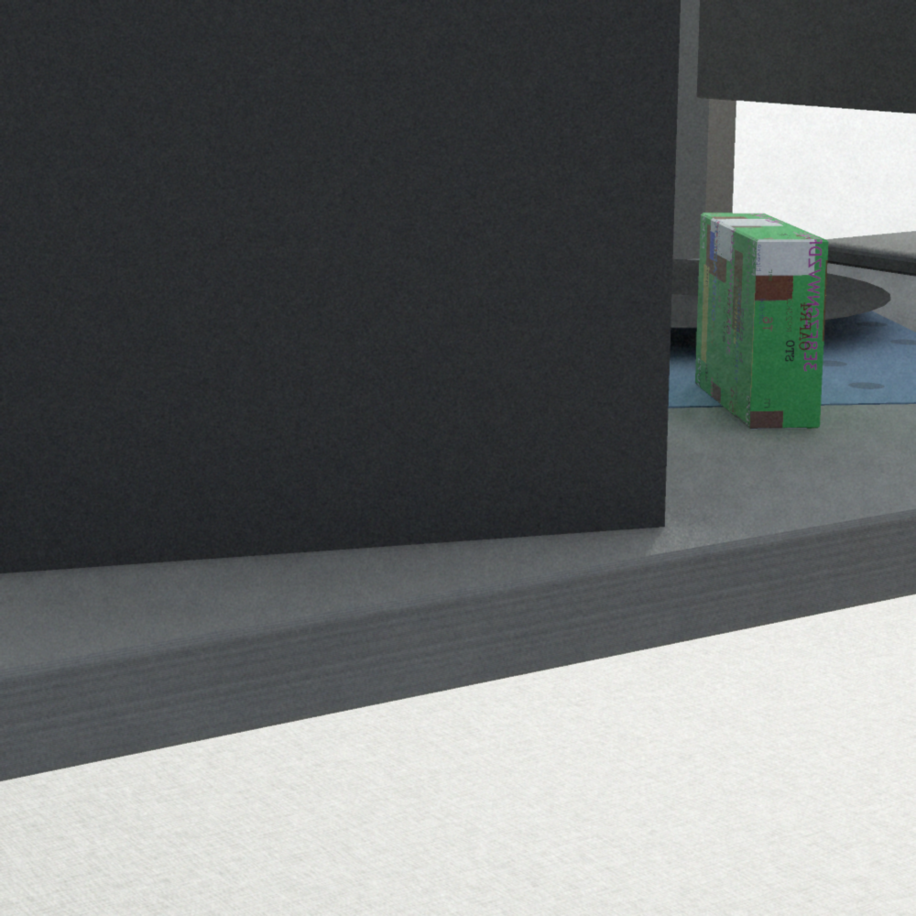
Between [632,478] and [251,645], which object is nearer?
[251,645]

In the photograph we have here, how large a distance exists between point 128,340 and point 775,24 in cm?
89.6

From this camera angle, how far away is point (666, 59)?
25.48 inches

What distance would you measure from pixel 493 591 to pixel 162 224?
0.139 meters

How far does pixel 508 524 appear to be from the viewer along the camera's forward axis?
0.664 metres

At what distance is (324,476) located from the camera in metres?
0.643

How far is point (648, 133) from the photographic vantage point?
0.651m

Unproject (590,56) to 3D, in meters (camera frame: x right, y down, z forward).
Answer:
(0.039, -0.118, 0.640)

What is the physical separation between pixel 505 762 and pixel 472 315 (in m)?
1.832

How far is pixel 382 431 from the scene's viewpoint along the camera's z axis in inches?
25.42

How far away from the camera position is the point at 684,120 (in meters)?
3.103

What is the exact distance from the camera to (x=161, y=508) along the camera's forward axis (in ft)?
2.070

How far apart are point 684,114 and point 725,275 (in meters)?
2.292

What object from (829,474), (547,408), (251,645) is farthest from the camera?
(829,474)

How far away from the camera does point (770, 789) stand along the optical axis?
236.5 cm

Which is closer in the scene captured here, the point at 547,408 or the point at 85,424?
the point at 85,424

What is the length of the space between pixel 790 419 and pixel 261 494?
10.34 inches

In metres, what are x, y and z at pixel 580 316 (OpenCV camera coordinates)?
(0.037, -0.043, 0.656)

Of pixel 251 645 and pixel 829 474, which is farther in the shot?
pixel 829 474

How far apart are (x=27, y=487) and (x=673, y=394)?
34.8 centimetres

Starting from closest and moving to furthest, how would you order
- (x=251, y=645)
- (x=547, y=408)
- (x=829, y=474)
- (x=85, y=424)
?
(x=251, y=645) < (x=85, y=424) < (x=547, y=408) < (x=829, y=474)

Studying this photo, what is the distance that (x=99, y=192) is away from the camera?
60.6cm

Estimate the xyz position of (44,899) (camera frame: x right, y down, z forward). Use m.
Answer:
(-0.392, 0.419, 2.068)
